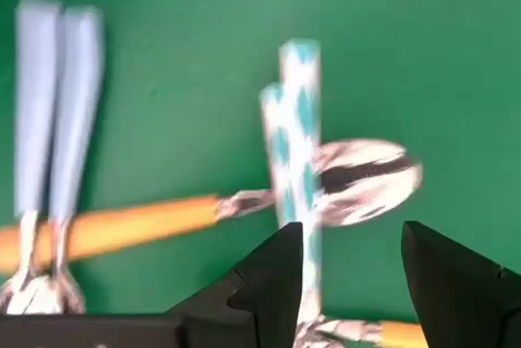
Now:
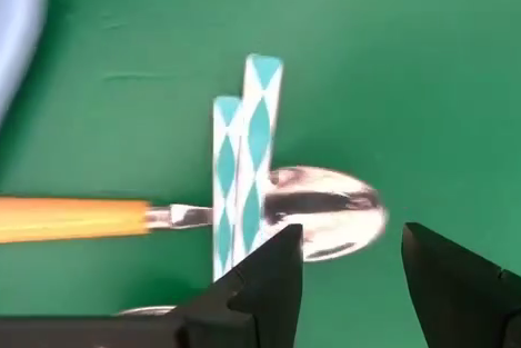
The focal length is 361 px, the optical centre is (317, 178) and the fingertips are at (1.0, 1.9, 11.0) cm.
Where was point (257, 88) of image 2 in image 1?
[297, 76]
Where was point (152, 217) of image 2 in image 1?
[222, 206]
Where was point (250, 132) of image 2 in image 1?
[295, 116]
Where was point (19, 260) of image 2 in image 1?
[122, 262]
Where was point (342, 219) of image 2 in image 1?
[382, 182]
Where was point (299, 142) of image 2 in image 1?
[339, 114]
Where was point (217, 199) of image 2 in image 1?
[274, 180]
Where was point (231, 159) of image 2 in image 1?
[281, 143]
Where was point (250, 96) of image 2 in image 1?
[289, 84]
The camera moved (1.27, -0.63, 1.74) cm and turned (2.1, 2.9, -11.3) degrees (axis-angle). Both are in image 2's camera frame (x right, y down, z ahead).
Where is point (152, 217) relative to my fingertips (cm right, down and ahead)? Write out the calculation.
Match in image 1: (222, 206)
Lens distortion: small
With the camera's turn undone = (222, 206) rotated by (-2.1, -2.9, 11.3) degrees = (197, 198)
Shift in x = 197 − 152 = 45 px
Pixels from centre = 197 − 317 = -120 px
Depth = (focal length × move right − pixels from centre × move ahead) / shift = (361 × 1.27 − (-120) × 1.74) / 45 = (458.47 − (-208.8)) / 45 = 667.27 / 45 = 14.8 cm
Right of the camera = (x − centre x) × depth / focal length = (152 − 317) × 14.8 / 361 = -6.8 cm
Down from the camera = (y − centre y) × depth / focal length = (217 − 178) × 14.8 / 361 = 1.6 cm
Offset = (right, down, depth) − fingertips = (-6.8, 1.6, 14.8) − (1.0, 1.9, 11.0) = (-7.8, -0.3, 3.8) cm
Would the fingertips close on that exact spot? no
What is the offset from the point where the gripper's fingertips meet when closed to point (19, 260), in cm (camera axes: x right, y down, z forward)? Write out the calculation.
Match in image 1: (122, 262)
Lens distortion: small
With the camera's turn undone = (122, 262) rotated by (-2.1, -2.9, 11.3) degrees = (82, 235)
Shift in x = 82 − 19 = 63 px
Pixels from centre = 82 − 317 = -235 px
Depth = (focal length × move right − pixels from centre × move ahead) / shift = (361 × 1.27 − (-235) × 1.74) / 63 = (458.47 − (-408.9)) / 63 = 867.37 / 63 = 13.8 cm
Right of the camera ≈ -11.6 cm
Down from the camera ≈ 3.2 cm
Offset = (right, down, depth) − fingertips = (-11.6, 3.2, 13.8) − (1.0, 1.9, 11.0) = (-12.6, 1.3, 2.8) cm
Would the fingertips close on that exact spot? no
